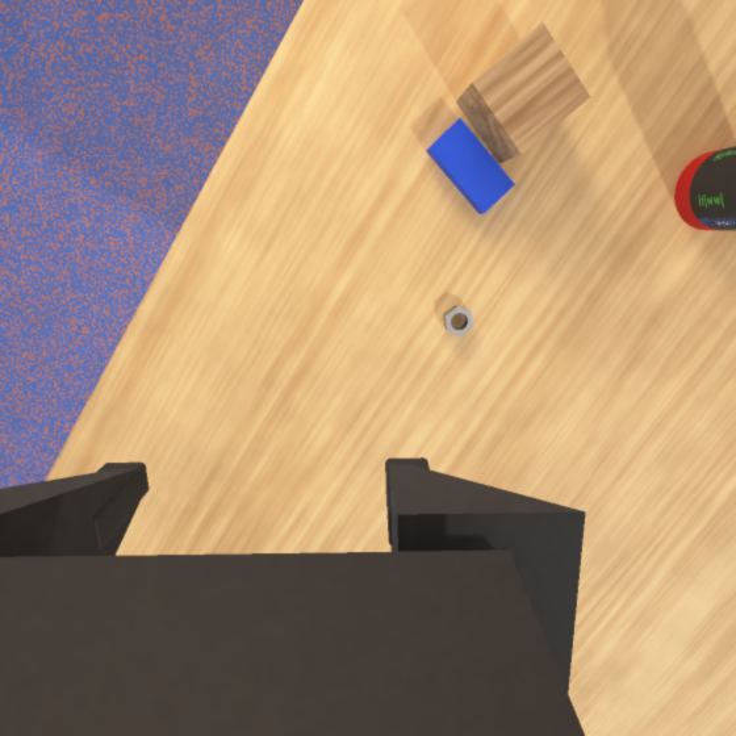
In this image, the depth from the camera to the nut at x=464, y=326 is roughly 33.6 cm.
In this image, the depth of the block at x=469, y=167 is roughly 30.6 cm.
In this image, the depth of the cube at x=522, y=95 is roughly 27.1 cm.
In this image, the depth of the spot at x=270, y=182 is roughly 31.7 cm.
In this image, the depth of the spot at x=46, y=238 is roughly 119.3 cm.
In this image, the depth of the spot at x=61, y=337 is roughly 124.6 cm.
